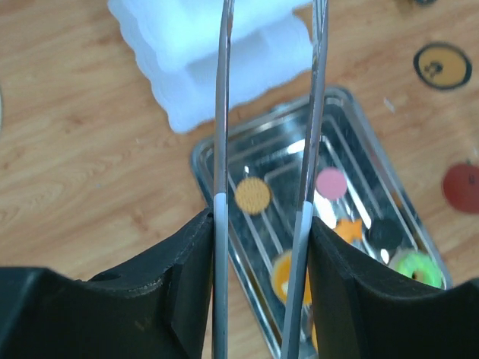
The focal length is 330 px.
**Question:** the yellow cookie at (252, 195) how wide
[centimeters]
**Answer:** About 5.0 centimeters, judging by the image.

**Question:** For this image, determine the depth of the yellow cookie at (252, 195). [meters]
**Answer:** 0.454 meters, roughly.

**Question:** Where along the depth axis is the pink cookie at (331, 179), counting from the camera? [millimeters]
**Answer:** Roughly 464 millimeters.

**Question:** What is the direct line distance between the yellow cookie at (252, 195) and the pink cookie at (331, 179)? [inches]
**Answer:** Looks like 4.4 inches.

